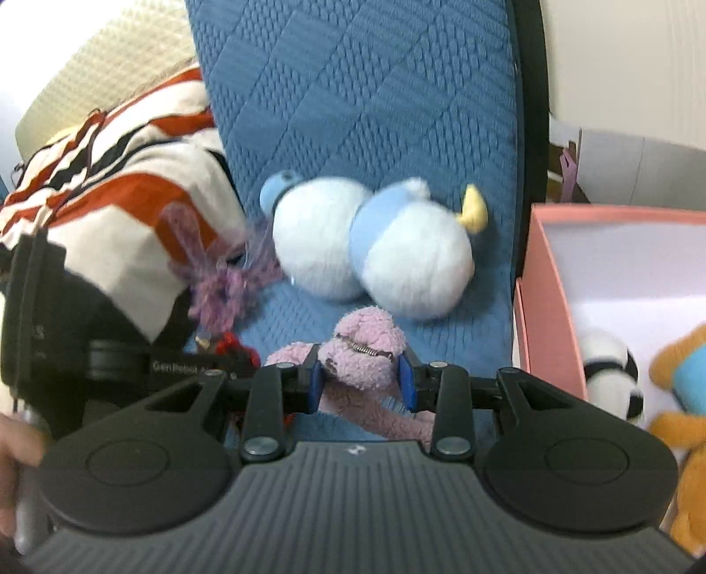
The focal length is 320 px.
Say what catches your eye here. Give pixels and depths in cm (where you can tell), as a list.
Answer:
- pink box [547,318]: 19.1 cm
- pink fuzzy plush [362,358]: 11.4 cm
- orange plush [689,398]
- black-and-white plush [613,375]: 16.6 cm

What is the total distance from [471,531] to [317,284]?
0.30 metres

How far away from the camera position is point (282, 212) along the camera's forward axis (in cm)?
32.2

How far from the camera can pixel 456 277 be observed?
0.814ft

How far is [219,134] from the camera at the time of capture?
35.4 cm

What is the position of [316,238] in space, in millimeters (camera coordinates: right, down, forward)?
(-37, -38, 299)

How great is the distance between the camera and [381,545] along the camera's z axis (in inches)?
1.39

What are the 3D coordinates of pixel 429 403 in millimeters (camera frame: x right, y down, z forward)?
(22, 38, 94)

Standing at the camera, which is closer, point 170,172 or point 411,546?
point 411,546

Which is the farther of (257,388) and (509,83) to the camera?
(509,83)

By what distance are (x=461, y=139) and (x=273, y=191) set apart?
0.670ft

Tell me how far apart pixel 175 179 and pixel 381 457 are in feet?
1.50

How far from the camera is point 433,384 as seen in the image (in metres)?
0.10

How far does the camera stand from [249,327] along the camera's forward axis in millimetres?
358

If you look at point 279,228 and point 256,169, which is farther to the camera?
point 256,169

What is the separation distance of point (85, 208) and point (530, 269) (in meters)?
0.64

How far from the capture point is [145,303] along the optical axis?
0.32 meters

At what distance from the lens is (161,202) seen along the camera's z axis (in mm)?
365
